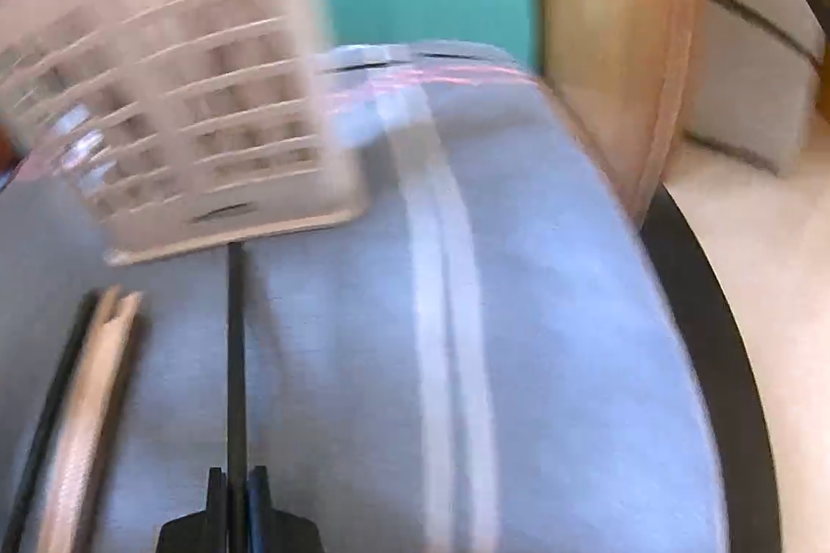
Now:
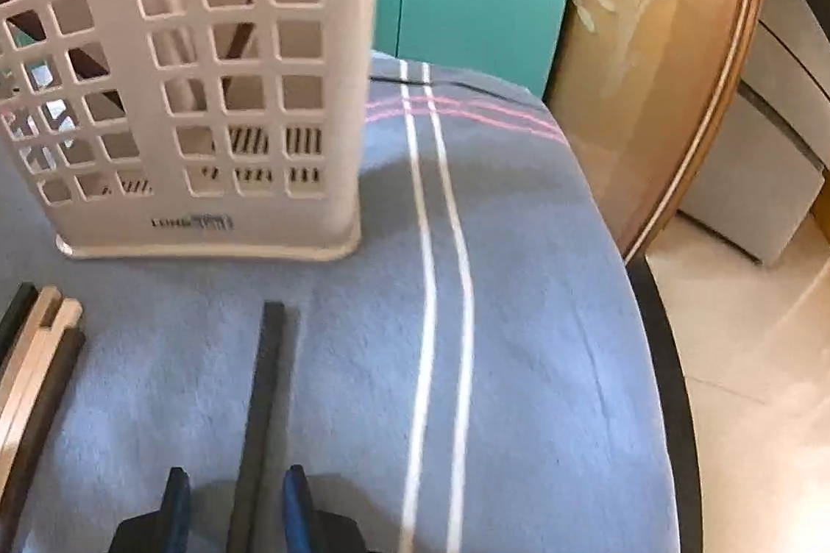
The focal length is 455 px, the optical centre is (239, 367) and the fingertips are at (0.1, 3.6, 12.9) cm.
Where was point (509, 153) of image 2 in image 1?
[487, 104]
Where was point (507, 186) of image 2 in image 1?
[489, 132]
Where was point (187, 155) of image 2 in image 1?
[201, 159]
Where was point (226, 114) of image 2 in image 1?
[224, 119]
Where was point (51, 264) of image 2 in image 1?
[106, 274]
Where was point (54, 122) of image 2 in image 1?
[94, 150]
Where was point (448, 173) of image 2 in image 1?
[437, 131]
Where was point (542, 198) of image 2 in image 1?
[520, 136]
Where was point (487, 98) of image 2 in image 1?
[458, 61]
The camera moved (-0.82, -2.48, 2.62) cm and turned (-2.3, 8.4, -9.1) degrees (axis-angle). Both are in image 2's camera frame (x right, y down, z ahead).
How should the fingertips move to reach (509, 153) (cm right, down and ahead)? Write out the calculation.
Same point in image 1: (487, 104)
Lens distortion: too large to triangulate
Estimated depth ≈ 17.7 cm
Right of the camera ≈ 13.3 cm
Down from the camera ≈ -10.6 cm
Offset = (right, down, depth) − fingertips = (13.3, -10.6, 17.7) − (0.1, 3.6, 12.9) = (13.2, -14.2, 4.8) cm
Is that point where the fingertips would close? no
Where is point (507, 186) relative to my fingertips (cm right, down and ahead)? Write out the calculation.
Same point in image 1: (489, 132)
Lens distortion: too large to triangulate
Estimated depth ≈ 16.6 cm
Right of the camera ≈ 12.0 cm
Down from the camera ≈ -8.1 cm
Offset = (right, down, depth) − fingertips = (12.0, -8.1, 16.6) − (0.1, 3.6, 12.9) = (11.9, -11.7, 3.7) cm
Is that point where the fingertips would close? no
